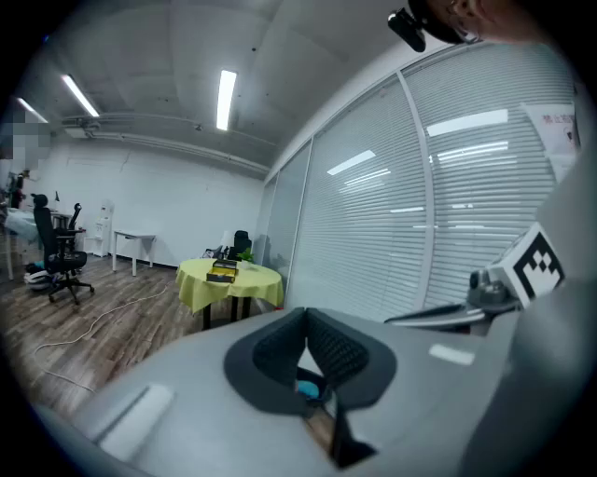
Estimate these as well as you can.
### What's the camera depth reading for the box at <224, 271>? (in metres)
Looks like 1.11 m.

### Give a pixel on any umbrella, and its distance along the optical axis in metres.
I can't spot any umbrella.

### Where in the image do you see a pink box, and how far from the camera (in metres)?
I can't spot any pink box.

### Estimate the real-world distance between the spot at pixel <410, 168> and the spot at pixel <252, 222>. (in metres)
roughly 3.45 m

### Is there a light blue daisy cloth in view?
No.

